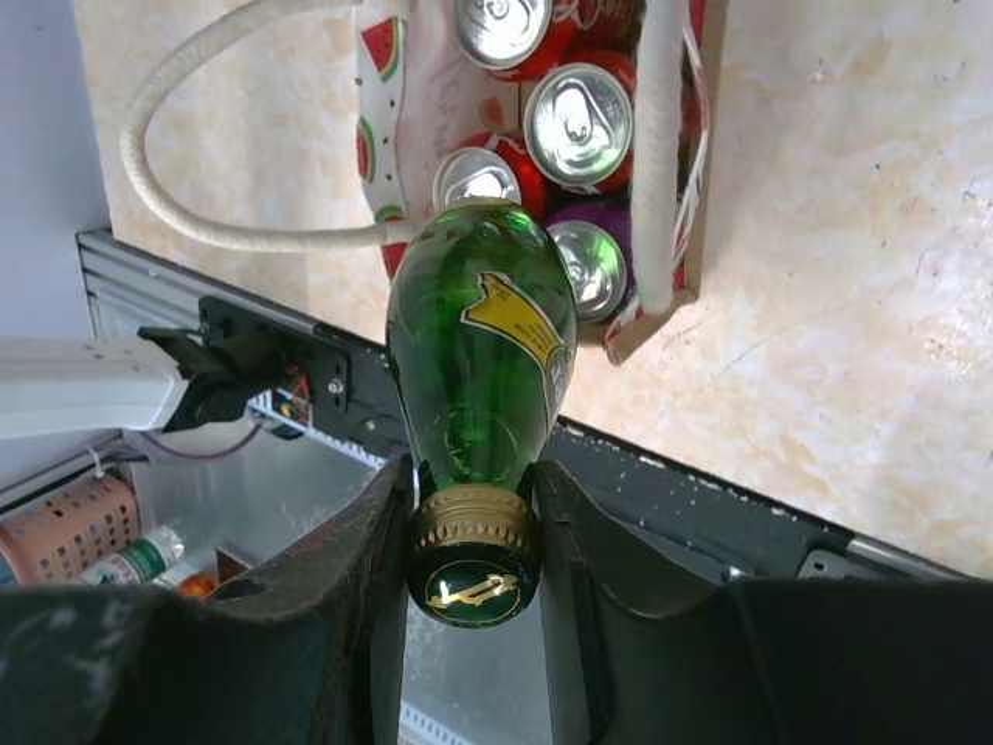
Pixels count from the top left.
the white loop handle at column 216, row 233 depth: 26.8 cm.
the bottle at column 480, row 342 width estimate: 4.0 cm.
cans position in the image: column 579, row 126
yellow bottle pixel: No yellow bottle visible.
pixel of the watermelon-print panel: column 379, row 93
